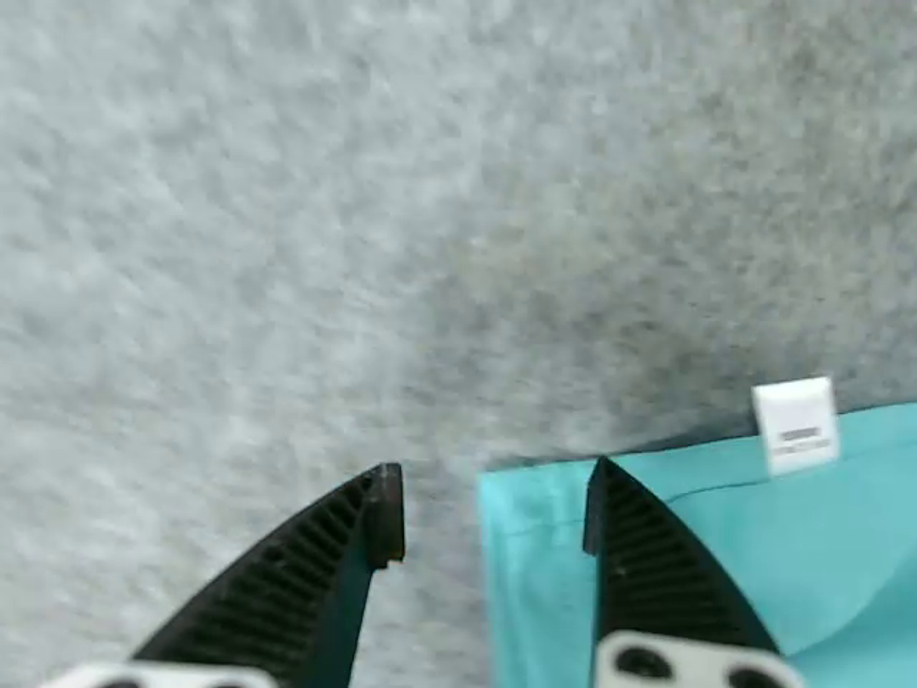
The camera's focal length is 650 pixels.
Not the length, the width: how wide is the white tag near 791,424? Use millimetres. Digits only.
16

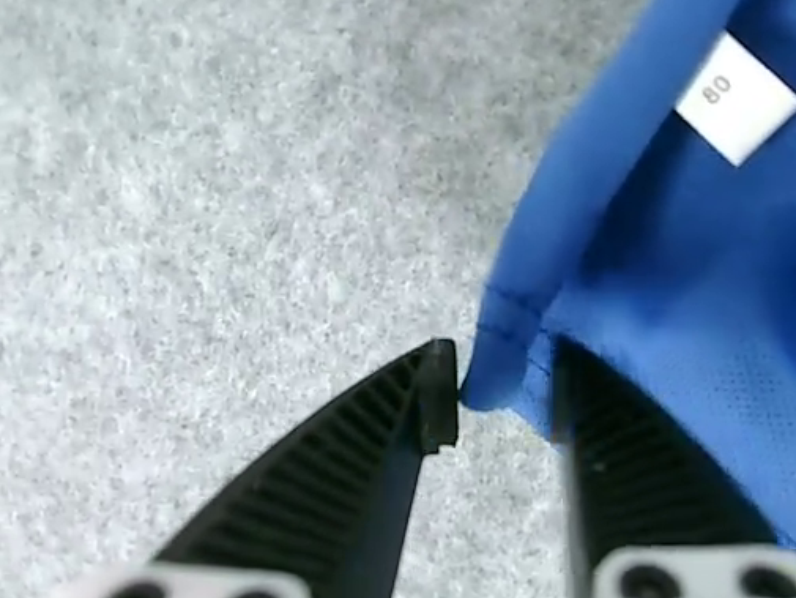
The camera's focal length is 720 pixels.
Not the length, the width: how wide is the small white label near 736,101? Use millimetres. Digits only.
16

